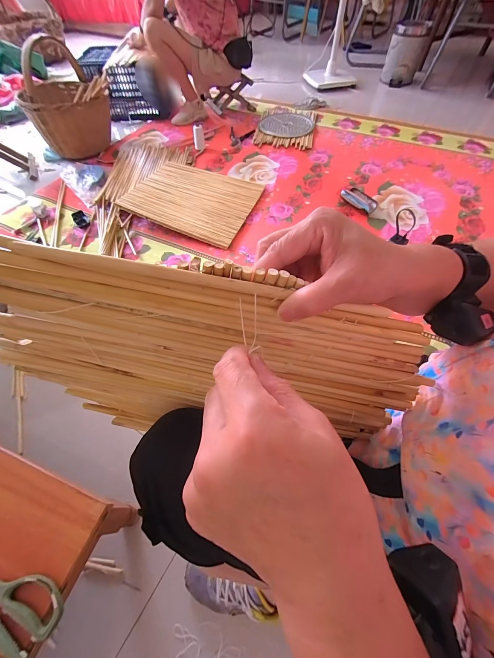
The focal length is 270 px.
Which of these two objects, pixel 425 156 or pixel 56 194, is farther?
pixel 425 156

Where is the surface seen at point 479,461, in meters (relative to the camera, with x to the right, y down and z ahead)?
(0.157, 0.090, 0.183)

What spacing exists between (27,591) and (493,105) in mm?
2857

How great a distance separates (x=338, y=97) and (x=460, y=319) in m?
2.163

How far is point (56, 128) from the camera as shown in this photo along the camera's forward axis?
1.241 metres

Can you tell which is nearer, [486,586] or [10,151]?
[486,586]

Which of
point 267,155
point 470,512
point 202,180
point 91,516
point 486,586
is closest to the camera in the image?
point 486,586

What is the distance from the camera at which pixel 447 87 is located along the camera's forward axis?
1.886 metres

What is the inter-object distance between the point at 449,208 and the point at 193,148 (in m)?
1.238

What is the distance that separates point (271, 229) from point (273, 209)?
0.436ft

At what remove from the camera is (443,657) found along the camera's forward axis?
135 millimetres

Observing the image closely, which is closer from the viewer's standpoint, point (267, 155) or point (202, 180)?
point (202, 180)

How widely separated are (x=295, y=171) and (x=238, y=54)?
73.0cm

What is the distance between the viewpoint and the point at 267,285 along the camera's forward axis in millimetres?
188

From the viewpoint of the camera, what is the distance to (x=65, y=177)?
118.7 centimetres

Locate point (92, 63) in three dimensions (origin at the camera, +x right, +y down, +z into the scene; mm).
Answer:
(-783, -1348, 1373)

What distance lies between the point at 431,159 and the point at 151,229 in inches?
55.88

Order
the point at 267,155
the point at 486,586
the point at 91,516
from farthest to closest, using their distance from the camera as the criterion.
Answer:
the point at 267,155
the point at 91,516
the point at 486,586

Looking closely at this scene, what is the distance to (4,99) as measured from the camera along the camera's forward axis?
156.4cm

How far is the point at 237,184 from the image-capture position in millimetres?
1211

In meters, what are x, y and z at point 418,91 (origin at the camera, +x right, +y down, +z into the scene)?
(1.147, -1.593, 1.811)

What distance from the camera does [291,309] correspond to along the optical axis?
18.5cm

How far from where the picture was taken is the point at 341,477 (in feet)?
0.381
